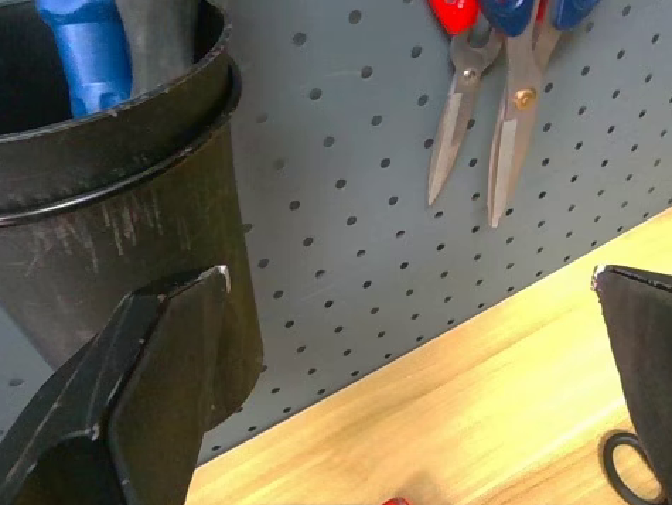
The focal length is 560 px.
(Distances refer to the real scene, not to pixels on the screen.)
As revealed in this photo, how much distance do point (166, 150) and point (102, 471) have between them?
7.6 centimetres

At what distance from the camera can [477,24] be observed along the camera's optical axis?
0.248 meters

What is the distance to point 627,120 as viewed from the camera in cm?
35.4

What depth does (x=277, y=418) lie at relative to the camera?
0.384 m

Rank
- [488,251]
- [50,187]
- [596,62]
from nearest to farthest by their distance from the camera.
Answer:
[50,187] < [596,62] < [488,251]

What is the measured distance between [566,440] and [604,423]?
2.5 centimetres

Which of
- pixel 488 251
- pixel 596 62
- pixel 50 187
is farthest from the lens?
pixel 488 251

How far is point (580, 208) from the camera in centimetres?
39.3

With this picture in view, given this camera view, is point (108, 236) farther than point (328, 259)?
No

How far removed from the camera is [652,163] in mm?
401

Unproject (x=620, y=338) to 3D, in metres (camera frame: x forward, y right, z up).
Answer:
(0.097, 0.051, -0.016)

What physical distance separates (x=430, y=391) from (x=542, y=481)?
0.276 feet

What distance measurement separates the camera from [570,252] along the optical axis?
417 millimetres

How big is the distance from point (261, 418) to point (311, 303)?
0.315ft

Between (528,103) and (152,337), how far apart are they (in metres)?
0.246

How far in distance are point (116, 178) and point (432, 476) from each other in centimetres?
27.4

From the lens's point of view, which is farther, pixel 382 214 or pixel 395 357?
pixel 395 357

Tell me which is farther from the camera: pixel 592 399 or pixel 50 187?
pixel 592 399

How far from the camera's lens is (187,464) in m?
0.087

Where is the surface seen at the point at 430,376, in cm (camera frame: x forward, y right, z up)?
(36.4, 6.2, -8.1)

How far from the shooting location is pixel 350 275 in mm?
337

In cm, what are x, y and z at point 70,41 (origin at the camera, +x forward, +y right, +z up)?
(14.0, -6.6, 5.3)

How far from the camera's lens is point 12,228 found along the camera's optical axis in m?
0.116
